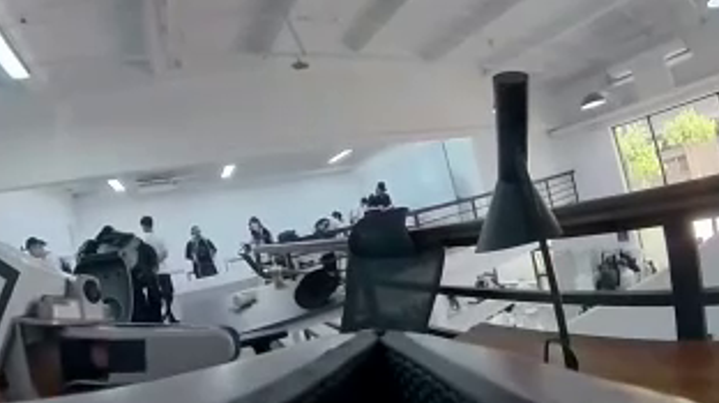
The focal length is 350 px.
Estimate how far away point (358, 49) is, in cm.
529.6
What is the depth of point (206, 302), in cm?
209.1
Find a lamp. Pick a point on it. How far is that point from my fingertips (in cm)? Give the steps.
Where the fingertips would meet: pixel (356, 336), depth: about 10.7 cm
Lamp: pixel (519, 194), depth: about 48.6 cm
Forward = object depth - fingertip depth = 48.6 - 10.7 = 37.9 cm
Right of the fingertips: about 21.3 cm
Down from the fingertips: about -2.2 cm
Total distance = sqrt(forward^2 + right^2 + down^2) = sqrt(37.9^2 + 21.3^2 + (-2.2)^2) = 43.5 cm
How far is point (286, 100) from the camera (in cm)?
488.5
